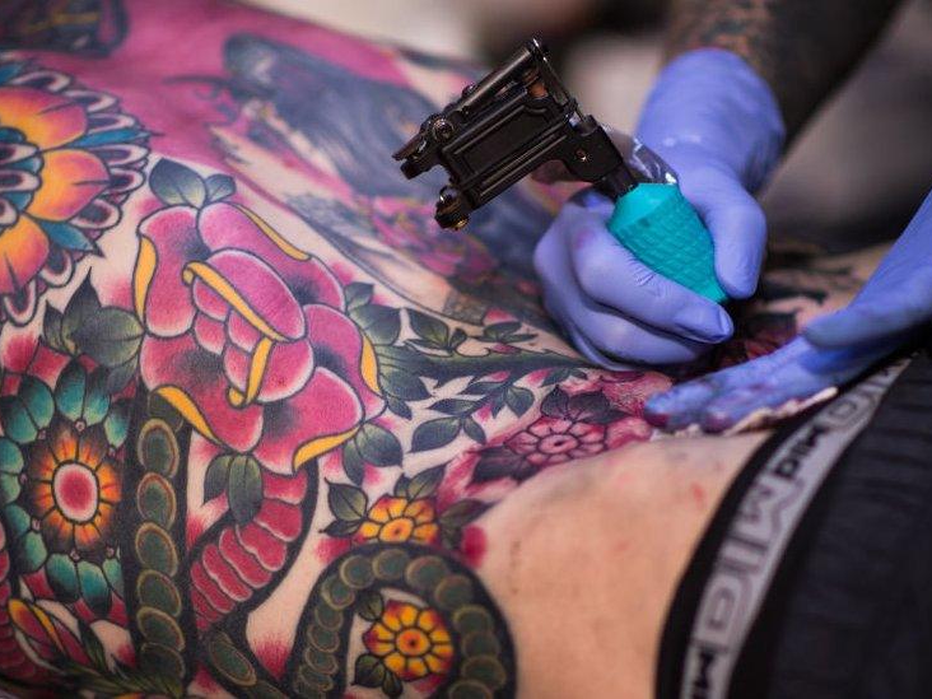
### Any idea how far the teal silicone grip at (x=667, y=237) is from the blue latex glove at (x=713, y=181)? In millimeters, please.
50 mm

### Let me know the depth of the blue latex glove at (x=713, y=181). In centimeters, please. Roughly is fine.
63 cm

